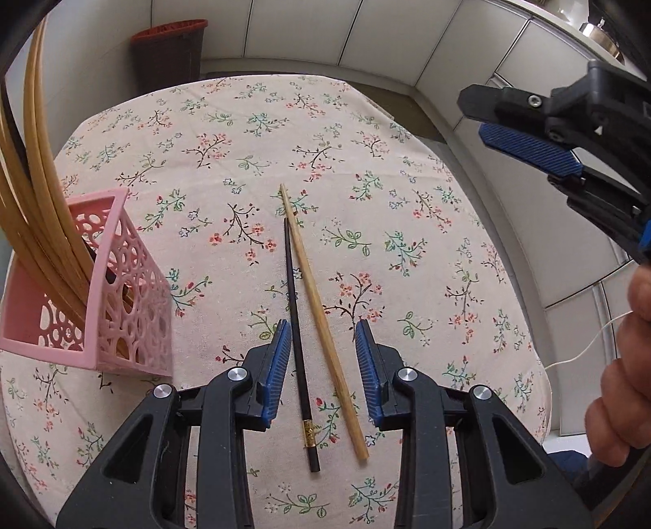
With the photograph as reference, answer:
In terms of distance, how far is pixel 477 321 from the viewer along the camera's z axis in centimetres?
21.7

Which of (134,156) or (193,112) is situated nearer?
(134,156)

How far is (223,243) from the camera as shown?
0.617 feet

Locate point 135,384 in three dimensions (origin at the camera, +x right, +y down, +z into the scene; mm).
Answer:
(-133, 83, 123)

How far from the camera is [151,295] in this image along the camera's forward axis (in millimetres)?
120

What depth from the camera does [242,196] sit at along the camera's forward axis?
0.693 feet

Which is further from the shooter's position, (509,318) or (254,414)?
(509,318)

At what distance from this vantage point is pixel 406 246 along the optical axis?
0.761ft

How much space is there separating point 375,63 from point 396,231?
3.468 feet

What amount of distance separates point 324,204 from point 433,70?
43.72 inches

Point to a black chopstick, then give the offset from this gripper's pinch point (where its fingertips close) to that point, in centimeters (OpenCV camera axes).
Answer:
(299, 350), offset (-1.8, 2.3, 3.6)

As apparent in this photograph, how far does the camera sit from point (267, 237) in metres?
0.20

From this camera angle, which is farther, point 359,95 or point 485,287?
point 359,95

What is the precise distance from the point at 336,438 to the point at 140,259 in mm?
167

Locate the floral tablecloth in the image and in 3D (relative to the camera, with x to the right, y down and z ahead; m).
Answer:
(366,163), at (0.048, -0.120, 0.273)

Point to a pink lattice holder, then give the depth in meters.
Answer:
(118, 293), 0.078 meters

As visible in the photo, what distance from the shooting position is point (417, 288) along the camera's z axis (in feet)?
0.70

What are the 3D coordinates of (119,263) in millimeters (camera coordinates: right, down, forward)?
(-87, -1, 79)

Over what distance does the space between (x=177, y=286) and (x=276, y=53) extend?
1.05m

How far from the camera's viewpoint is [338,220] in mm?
225

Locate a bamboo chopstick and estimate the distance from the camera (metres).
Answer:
[322,313], 0.182 metres
